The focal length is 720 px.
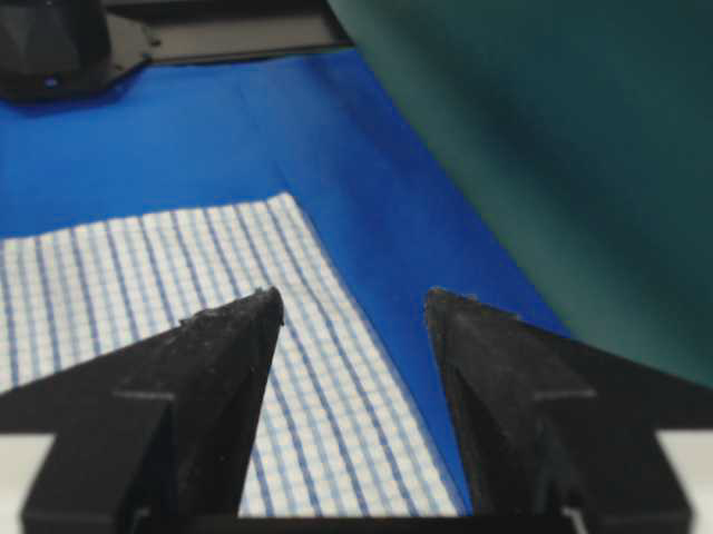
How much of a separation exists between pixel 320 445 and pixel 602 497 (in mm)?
397

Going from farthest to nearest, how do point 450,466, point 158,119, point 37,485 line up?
1. point 158,119
2. point 450,466
3. point 37,485

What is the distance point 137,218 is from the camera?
60.1 cm

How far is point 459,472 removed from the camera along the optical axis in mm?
459

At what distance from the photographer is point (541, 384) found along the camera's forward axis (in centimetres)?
9.3

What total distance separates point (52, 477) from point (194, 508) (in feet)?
0.134

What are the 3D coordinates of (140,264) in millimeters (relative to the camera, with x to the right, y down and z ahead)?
(-164, -10, 563)

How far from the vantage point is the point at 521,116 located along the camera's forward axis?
59.3 cm

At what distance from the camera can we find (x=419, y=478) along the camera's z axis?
1.487 feet

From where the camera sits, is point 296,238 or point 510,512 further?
point 296,238

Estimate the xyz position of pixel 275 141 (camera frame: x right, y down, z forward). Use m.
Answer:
(-0.074, -0.131, 0.701)

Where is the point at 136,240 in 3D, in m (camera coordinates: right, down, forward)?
(-0.173, -0.029, 0.582)

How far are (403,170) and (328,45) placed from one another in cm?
24.3

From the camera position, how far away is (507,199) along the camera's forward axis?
2.072 feet

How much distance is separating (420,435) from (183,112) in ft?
1.376

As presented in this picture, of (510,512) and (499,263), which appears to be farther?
(499,263)

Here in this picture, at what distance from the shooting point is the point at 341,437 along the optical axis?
469 millimetres

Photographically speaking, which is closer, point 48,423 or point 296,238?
point 48,423

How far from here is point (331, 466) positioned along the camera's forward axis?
17.81 inches

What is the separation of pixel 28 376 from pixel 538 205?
405 mm

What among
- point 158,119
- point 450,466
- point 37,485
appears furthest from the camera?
point 158,119

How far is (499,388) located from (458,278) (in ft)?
1.611

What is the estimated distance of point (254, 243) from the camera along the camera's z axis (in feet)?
1.952
